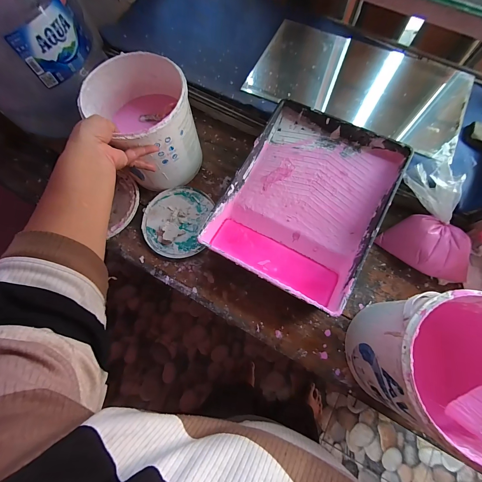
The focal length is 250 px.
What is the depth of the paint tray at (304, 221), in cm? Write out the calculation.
Endpoints: (353, 124), (268, 282)
Actual size ≈ 36.1 cm
Size in pixels = √((353 − 268)² + (282 − 124)²) = 179 px
Depth = focal length × actual size ÷ size in pixels = 250 × 36.1 ÷ 179 = 50.4 cm
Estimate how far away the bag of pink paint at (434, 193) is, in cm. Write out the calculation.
Endpoints: (455, 137), (455, 284)
Actual size ≈ 26.9 cm
Size in pixels = 284 − 137 = 147 px
Depth = focal length × actual size ÷ size in pixels = 250 × 26.9 ÷ 147 = 45.7 cm
